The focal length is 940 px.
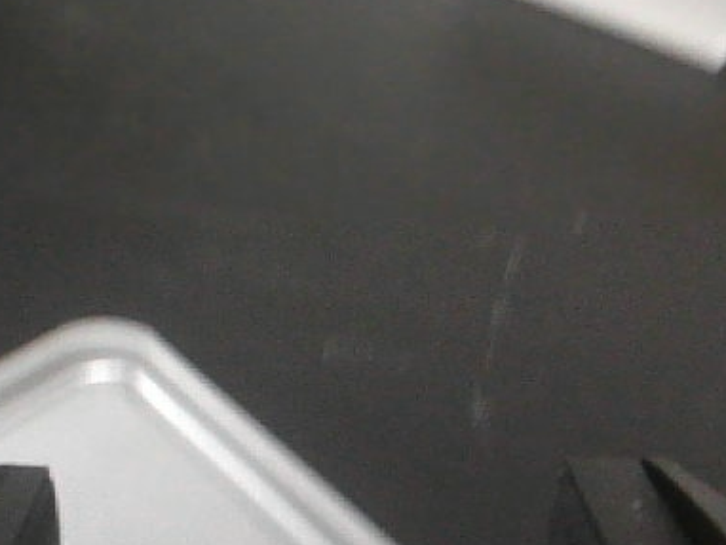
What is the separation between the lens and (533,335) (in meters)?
0.268

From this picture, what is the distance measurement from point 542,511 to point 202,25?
0.268 meters

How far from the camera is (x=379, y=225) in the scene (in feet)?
0.985

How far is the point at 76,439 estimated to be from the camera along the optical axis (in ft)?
0.699

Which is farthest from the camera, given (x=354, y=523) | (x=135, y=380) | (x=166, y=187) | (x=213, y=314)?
(x=166, y=187)

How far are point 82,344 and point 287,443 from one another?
6.0 centimetres

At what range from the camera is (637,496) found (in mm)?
102

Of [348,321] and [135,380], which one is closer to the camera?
[135,380]

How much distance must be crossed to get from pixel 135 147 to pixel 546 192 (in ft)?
0.466

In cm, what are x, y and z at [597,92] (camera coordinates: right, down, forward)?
(9.5, -7.4, 39.0)

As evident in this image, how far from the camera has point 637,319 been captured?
0.279 meters

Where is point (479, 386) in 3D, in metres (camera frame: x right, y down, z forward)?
(0.031, 0.030, 0.249)

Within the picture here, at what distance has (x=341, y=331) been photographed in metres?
0.258

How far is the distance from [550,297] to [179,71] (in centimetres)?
17.7

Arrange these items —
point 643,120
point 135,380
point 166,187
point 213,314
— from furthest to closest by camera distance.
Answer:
point 643,120, point 166,187, point 213,314, point 135,380

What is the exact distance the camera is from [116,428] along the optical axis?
0.712 feet

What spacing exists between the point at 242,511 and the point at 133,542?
0.078 feet

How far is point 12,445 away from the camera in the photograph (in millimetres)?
210

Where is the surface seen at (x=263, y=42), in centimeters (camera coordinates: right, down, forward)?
(-4.2, -9.7, 39.5)

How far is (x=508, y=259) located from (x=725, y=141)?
12.8 cm

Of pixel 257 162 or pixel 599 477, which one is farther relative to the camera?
pixel 257 162

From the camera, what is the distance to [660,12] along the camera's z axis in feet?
1.276
